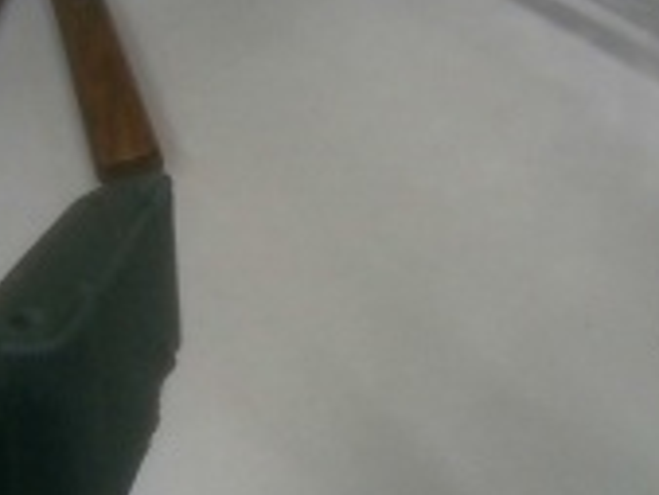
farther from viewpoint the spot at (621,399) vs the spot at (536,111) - the spot at (536,111)
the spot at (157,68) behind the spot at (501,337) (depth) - 5 cm
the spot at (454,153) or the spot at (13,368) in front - the spot at (13,368)
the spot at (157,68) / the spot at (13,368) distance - 17 cm
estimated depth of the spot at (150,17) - 24 cm
